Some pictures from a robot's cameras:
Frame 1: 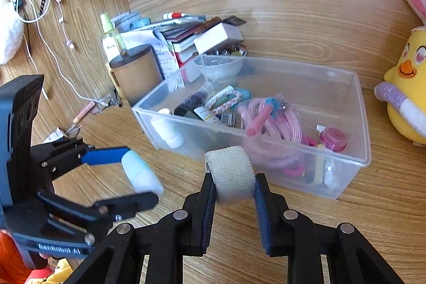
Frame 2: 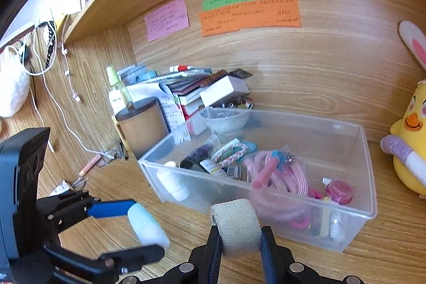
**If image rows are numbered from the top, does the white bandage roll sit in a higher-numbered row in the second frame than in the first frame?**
Yes.

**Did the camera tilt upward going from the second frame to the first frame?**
No.

